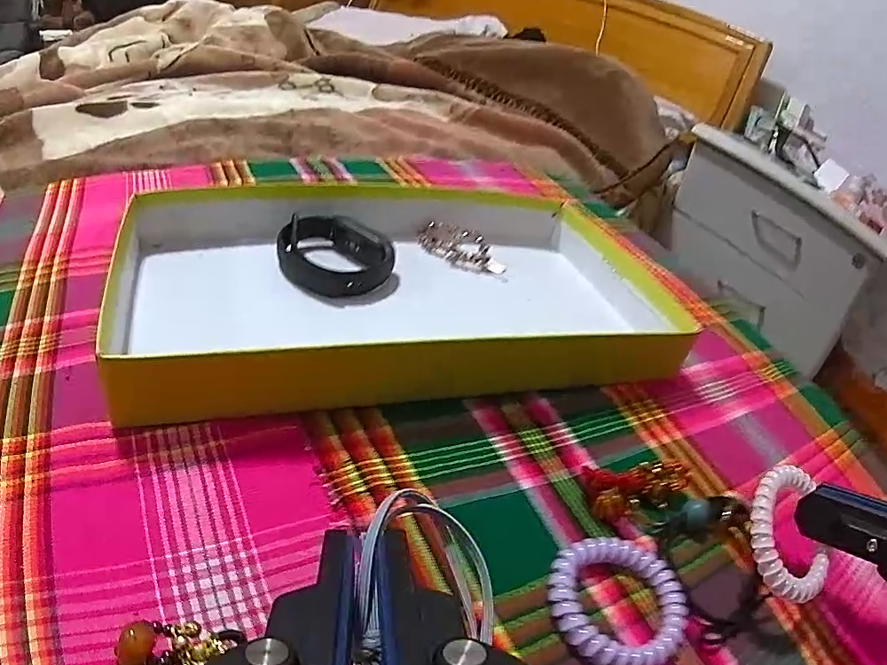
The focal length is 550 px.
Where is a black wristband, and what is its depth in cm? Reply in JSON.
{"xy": [363, 246], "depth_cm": 28.8}
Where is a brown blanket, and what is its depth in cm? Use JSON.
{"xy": [599, 125], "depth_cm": 79.0}
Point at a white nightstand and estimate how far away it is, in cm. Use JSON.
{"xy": [762, 238], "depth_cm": 71.6}
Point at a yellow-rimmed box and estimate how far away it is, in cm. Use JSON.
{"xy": [205, 330], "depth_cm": 23.7}
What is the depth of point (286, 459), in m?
0.192
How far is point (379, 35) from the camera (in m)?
1.301
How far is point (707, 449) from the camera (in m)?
0.231
